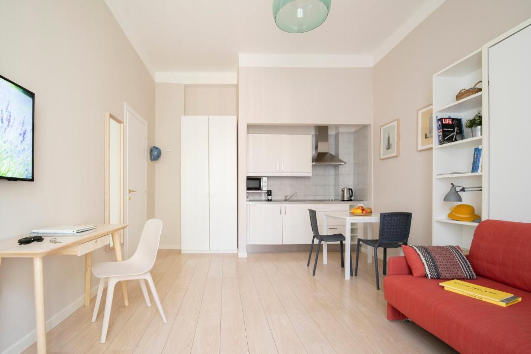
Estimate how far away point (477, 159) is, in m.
2.451
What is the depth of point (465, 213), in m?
2.535
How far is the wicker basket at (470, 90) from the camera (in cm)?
254.1
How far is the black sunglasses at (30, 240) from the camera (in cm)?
167.2
